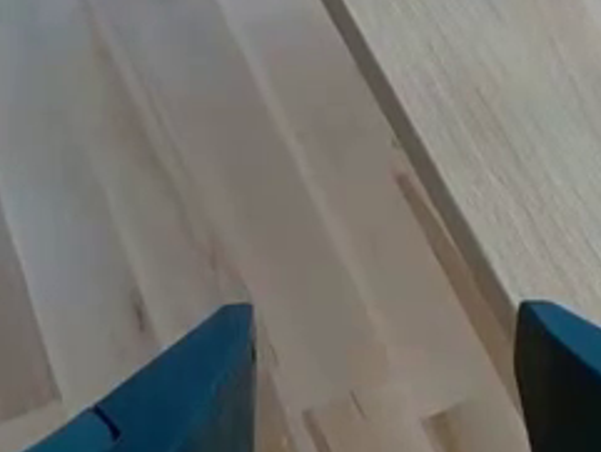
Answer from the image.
Where along the depth axis is pixel column 91, row 161, counting from the camera? -> approx. 14.8 inches
Which sits closer to the camera, pixel column 467, row 348 or pixel column 552, row 28, in this frame? -> pixel column 552, row 28
Would pixel column 582, row 333 be farther from the viewpoint than pixel column 275, row 388? True or false? -> false
So how far is pixel column 552, row 28 from pixel column 582, row 333? -> approx. 7.5 inches
